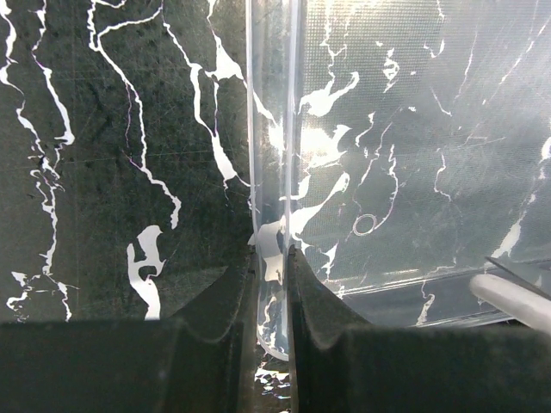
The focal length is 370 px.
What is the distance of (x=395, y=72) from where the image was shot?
0.13 m

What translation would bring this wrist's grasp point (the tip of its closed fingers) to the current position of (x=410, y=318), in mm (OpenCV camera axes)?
(76, 43, 54)

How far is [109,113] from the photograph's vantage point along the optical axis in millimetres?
110

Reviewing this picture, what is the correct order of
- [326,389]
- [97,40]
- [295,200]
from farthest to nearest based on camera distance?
[295,200], [97,40], [326,389]

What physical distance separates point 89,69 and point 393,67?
3.74 inches

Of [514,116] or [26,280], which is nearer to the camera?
[26,280]

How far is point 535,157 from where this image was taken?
6.51 inches

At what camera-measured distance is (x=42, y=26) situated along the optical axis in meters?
0.10

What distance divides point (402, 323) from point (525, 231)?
0.08m

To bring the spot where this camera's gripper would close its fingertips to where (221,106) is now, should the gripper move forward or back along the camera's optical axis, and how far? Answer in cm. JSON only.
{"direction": "back", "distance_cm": 3.2}

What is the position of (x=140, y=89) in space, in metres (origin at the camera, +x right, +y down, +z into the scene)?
(-0.039, -0.034, 0.109)

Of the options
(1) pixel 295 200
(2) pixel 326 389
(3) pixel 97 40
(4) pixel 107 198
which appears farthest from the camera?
(1) pixel 295 200

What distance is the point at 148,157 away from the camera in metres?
0.12

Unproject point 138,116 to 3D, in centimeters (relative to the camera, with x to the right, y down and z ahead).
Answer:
(-4.2, -2.7, 11.3)

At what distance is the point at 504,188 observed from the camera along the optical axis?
17.1cm

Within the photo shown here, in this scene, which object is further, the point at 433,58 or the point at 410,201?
the point at 410,201

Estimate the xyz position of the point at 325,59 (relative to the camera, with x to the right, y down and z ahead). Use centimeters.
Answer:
(1.6, -4.7, 11.9)

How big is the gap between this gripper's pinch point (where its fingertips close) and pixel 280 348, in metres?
0.06

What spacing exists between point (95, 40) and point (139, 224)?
6.0 centimetres

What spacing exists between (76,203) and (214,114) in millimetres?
54

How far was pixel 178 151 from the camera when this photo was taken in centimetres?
12.2

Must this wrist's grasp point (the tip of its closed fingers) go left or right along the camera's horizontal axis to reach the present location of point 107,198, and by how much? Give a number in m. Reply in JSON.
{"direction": "left", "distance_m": 0.054}

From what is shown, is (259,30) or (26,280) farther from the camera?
(26,280)

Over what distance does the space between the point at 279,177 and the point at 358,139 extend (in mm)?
32

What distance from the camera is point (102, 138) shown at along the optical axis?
113 millimetres

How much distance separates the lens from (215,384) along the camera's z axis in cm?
5.4
